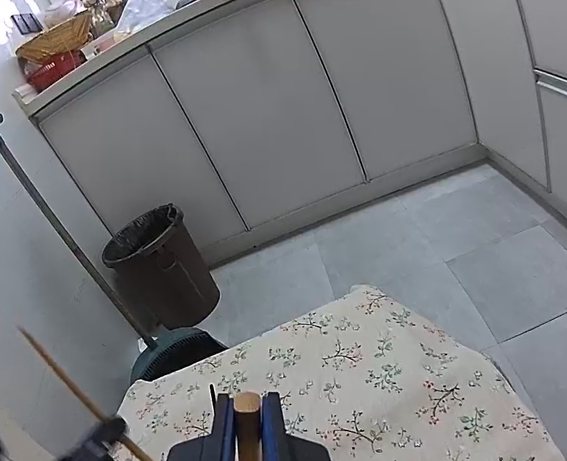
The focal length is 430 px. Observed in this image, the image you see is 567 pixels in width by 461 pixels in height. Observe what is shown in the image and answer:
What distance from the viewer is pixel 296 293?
1149 millimetres

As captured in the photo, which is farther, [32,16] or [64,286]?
[32,16]

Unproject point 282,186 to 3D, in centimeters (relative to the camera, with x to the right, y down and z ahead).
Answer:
(-0.3, -13.4, 129.5)

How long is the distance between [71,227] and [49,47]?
1.863ft

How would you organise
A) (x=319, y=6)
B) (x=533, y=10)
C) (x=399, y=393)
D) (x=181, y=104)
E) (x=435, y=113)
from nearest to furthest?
(x=399, y=393) < (x=533, y=10) < (x=319, y=6) < (x=181, y=104) < (x=435, y=113)

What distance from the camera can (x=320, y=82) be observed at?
1.149 m

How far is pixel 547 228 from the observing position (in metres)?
0.965

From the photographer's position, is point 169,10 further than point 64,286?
Yes

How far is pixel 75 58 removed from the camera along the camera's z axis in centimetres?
118.7

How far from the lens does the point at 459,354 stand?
495 mm

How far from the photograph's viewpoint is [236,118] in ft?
3.852

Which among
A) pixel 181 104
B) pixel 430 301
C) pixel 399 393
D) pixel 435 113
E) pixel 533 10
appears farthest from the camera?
pixel 435 113

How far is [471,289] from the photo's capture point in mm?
911

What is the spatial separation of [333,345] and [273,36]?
85.7cm

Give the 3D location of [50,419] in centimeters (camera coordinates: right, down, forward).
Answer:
(-46.5, 36.2, 69.5)

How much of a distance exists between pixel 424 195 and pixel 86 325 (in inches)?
41.46

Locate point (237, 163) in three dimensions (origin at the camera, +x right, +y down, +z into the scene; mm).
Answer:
(-133, -198, 1241)

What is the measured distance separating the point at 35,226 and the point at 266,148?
2.197 feet

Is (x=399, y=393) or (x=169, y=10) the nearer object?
(x=399, y=393)

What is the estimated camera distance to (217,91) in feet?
3.707

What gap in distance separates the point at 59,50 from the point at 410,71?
1036mm

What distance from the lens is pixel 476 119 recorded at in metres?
1.222

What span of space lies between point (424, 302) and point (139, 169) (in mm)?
865
